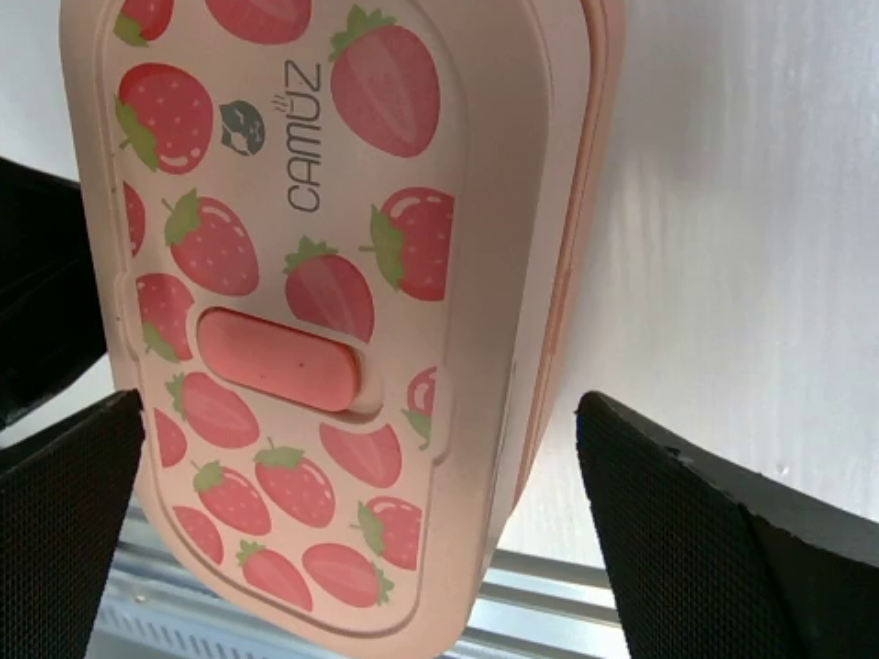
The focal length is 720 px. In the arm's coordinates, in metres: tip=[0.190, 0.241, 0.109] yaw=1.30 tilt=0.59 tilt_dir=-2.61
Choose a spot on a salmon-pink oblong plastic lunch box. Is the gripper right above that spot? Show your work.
Salmon-pink oblong plastic lunch box: at (342, 72)
Spot straight below the gripper: (354, 401)
Error right in the picture ≈ 0.002 m
Error up in the picture ≈ 0.067 m
Picture right, in the arm's axes = (cos(yaw), sin(yaw)) = (cos(1.30), sin(1.30)) = (0.267, 0.964)
Picture up, in the arm's axes = (-sin(yaw), cos(yaw)) = (-0.964, 0.267)
Move = error right × picture right + error up × picture up = 0.002 × (0.267, 0.964) + 0.067 × (-0.964, 0.267) = (-0.064, 0.020) m
New position = tip + move = (0.190, 0.241) + (-0.064, 0.020) = (0.126, 0.261) m
Length of the move = √((-0.064)² + 0.020²) = 0.067 m
Lined up (within 0.02 m)? 0.067 ≥ 0.02, so no
